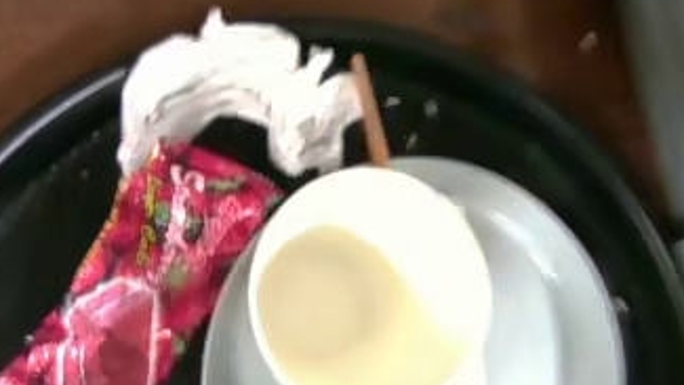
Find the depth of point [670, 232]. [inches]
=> About 13.3 inches
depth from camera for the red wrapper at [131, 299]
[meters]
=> About 0.263 meters
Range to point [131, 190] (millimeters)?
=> About 255 millimeters
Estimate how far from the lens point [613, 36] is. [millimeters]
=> About 368 millimeters
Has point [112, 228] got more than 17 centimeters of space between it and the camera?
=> Yes
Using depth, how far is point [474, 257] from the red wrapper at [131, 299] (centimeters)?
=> About 13.3 centimeters
